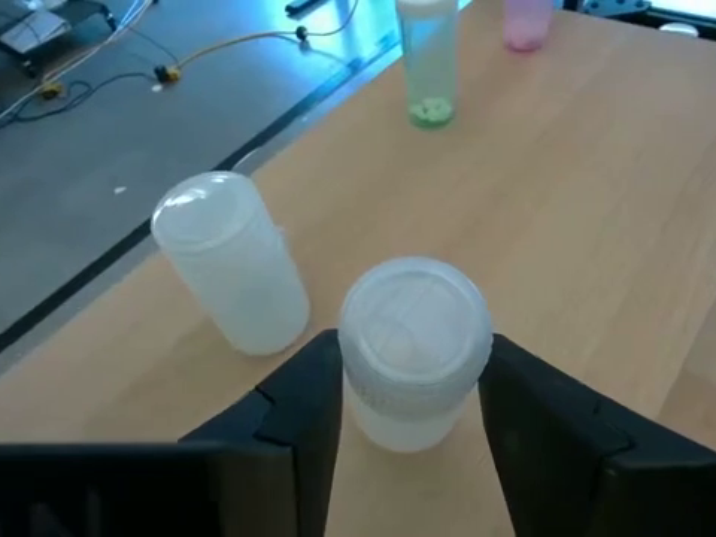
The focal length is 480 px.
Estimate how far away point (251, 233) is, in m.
0.138
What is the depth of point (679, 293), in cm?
17.0
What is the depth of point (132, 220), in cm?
171.2
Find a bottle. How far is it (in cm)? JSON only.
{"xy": [430, 90], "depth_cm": 23.4}
